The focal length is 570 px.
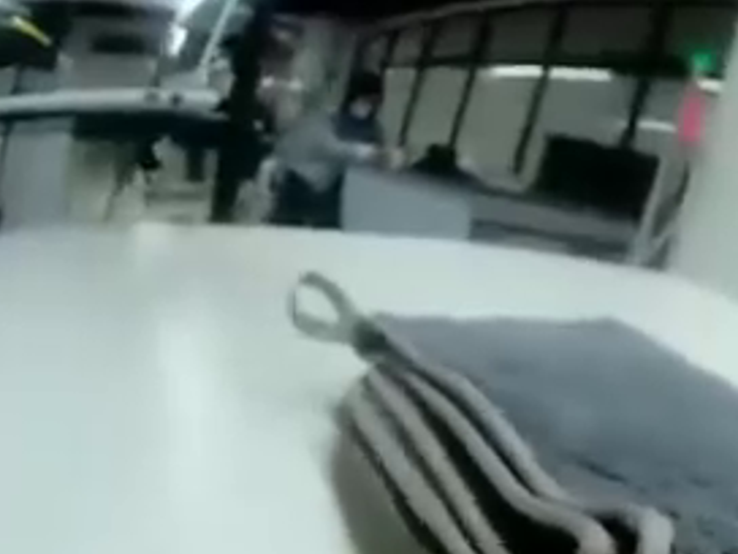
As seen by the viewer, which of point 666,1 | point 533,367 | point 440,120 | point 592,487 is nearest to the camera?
point 592,487

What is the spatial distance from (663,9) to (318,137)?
7.933ft

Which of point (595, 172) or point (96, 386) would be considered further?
point (595, 172)

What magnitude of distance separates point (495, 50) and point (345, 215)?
8.880ft

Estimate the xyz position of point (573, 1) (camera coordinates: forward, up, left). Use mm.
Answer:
(4020, 2240, -1380)

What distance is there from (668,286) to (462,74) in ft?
15.163

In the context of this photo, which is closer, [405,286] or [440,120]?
[405,286]

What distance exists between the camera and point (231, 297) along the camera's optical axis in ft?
1.236

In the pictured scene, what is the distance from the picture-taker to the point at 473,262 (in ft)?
2.082

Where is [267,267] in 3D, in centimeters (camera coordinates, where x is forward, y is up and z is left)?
(46.8, 1.0, 8.4)

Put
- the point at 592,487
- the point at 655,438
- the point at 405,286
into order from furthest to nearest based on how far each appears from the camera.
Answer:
the point at 405,286
the point at 655,438
the point at 592,487

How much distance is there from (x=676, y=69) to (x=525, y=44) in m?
1.478

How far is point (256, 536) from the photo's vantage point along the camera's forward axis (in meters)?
0.154

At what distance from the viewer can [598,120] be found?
3773mm

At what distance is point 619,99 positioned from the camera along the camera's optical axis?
362.8 cm

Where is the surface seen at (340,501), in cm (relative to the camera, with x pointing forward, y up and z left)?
(17.6, -6.9, 1.2)

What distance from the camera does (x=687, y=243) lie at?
2.405 metres

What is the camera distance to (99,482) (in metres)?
0.168

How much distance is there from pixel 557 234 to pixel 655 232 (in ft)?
1.730

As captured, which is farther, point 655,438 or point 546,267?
point 546,267

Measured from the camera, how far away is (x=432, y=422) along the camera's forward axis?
14.7cm

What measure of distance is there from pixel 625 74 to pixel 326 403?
4019mm

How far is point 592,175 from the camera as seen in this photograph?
10.997 feet
